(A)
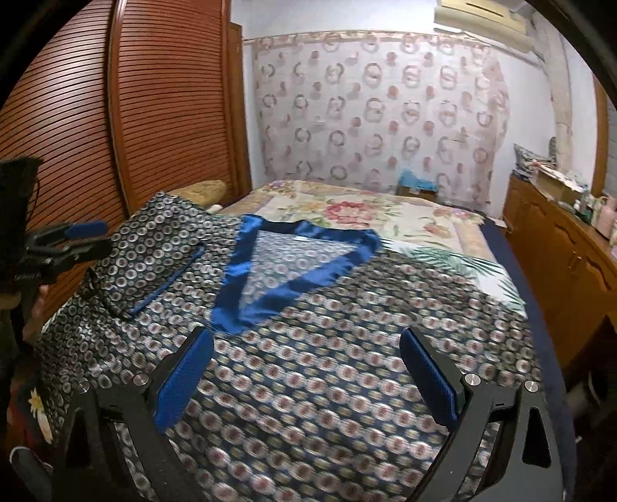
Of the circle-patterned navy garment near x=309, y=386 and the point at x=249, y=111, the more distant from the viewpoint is the point at x=249, y=111.
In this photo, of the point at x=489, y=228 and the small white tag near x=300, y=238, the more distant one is the point at x=489, y=228.
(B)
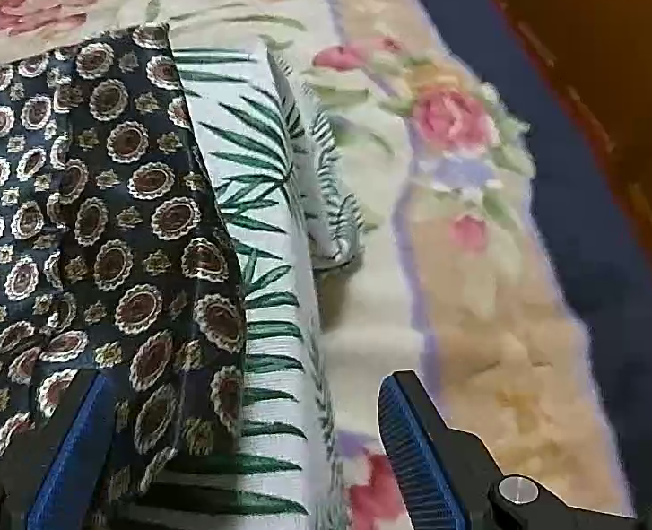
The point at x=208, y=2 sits 93.4 centimeters from the camera.
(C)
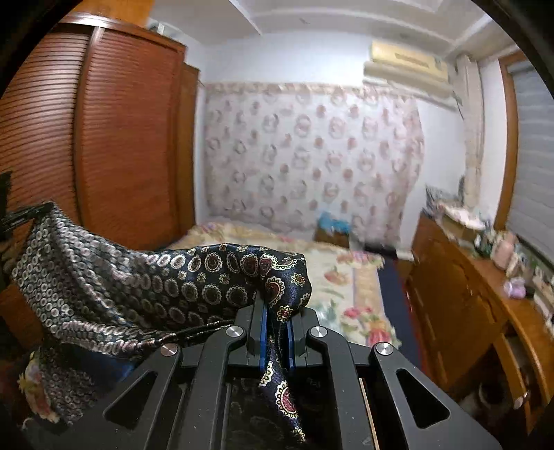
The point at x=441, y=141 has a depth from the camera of 152.2 centimeters.
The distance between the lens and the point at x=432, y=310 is 128.0 centimeters.
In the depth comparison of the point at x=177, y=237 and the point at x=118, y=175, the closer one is the point at x=118, y=175.
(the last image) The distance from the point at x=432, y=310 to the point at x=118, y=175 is 219.2 centimeters.
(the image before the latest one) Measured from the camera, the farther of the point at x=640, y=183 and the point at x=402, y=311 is the point at x=640, y=183.
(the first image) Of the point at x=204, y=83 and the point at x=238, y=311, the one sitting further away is the point at x=204, y=83.
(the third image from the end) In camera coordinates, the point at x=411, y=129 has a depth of 160.4 centimeters.
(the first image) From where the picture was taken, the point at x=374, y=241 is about 37.1 centimeters away.
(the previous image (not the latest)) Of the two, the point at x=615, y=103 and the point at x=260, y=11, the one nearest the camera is the point at x=260, y=11.
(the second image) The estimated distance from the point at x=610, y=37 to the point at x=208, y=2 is 99.2 centimeters.
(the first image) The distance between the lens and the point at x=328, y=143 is 192.0 centimeters.
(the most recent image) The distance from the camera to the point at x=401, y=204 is 186.8 centimeters.
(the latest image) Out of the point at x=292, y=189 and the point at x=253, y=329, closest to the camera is the point at x=253, y=329.
